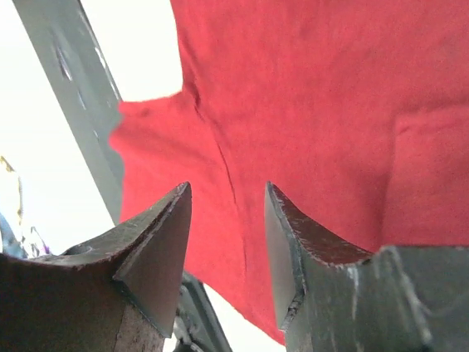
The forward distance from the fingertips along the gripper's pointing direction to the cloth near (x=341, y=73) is 8 centimeters.
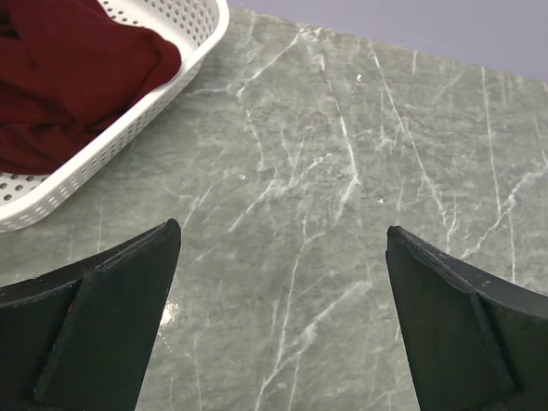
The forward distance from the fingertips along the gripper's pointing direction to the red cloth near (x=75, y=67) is 19 centimeters.
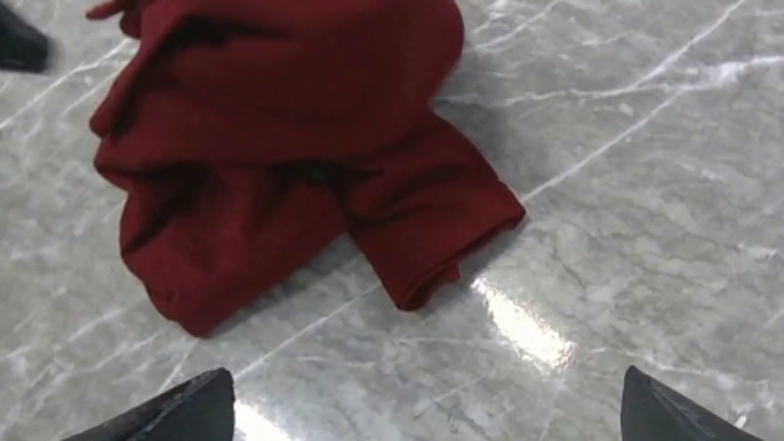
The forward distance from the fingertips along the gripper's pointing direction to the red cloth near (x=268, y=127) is 21 centimeters.
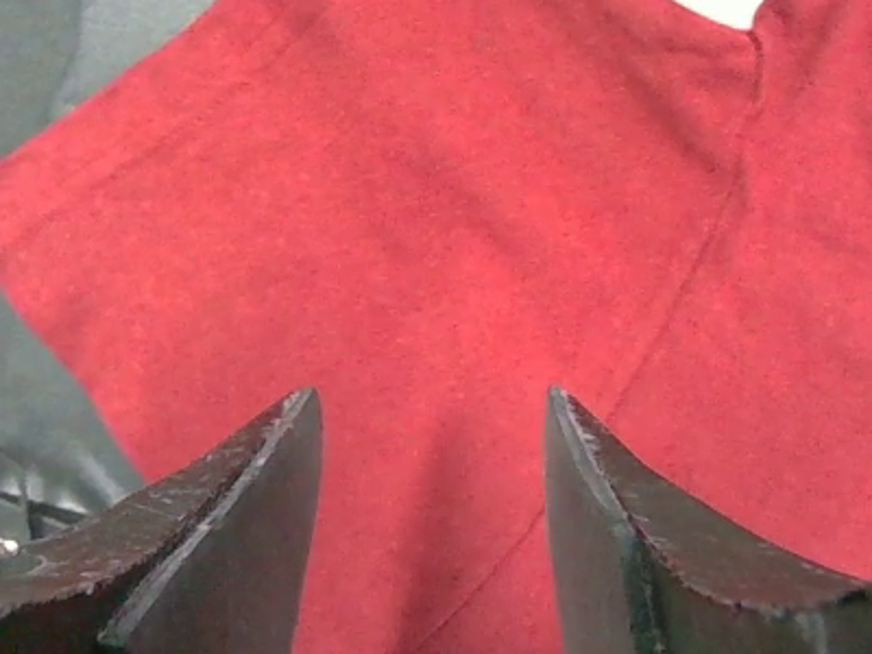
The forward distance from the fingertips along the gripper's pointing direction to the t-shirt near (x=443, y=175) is 8 centimeters.
